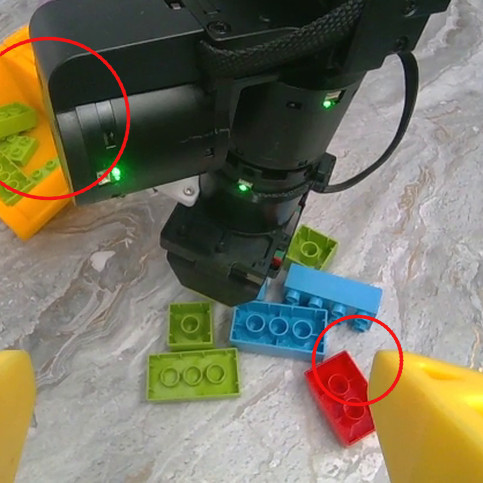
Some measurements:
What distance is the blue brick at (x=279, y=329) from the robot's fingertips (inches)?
9.2 inches
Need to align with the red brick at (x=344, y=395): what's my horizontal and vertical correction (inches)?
Right 3.6 inches and down 6.2 inches
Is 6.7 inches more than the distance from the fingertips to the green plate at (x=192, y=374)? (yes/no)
No
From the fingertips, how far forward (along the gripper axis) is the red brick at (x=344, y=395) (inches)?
5.3 inches
